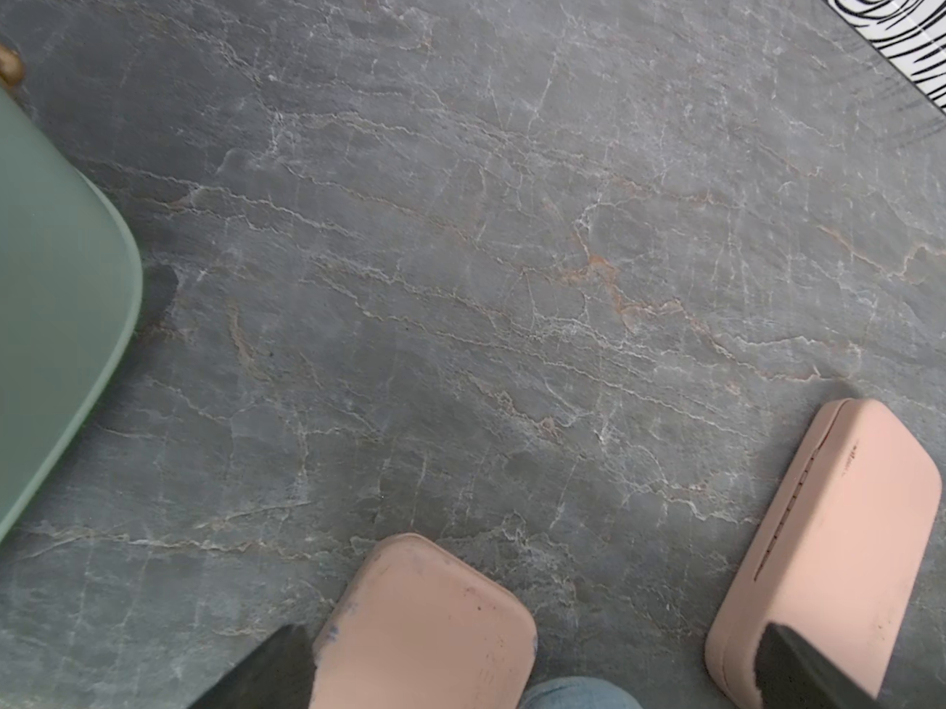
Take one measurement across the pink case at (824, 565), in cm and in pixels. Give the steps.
Actual size ≈ 7.9 cm
Opposite edges: (755, 534), (907, 604)
Size in pixels = √((907 − 755)² + (604 − 534)²) = 167 px
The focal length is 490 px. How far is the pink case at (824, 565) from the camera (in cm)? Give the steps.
Distance from the camera = focal length × actual size / size in pixels = 490 × 7.9 / 167 = 23.2 cm
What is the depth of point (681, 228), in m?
0.273
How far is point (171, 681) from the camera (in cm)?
15.9
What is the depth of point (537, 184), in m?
0.244
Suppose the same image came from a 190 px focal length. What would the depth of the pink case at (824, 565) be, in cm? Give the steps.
Distance from the camera = focal length × actual size / size in pixels = 190 × 7.9 / 167 = 9.0 cm
